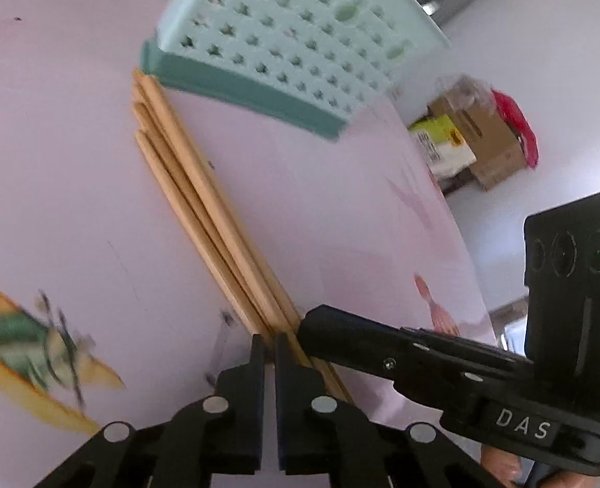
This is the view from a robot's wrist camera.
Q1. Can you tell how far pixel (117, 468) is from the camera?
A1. roughly 46 mm

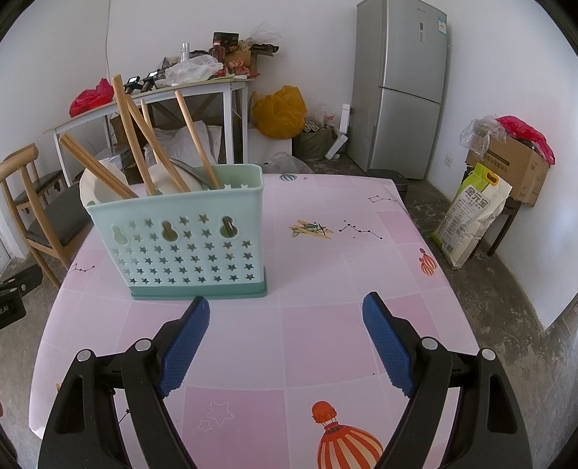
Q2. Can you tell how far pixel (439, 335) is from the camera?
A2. roughly 224 mm

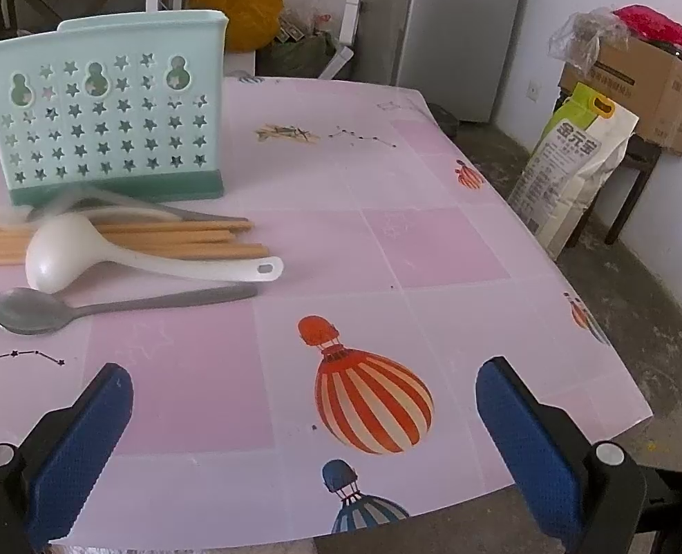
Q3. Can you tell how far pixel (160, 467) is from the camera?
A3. roughly 163 mm

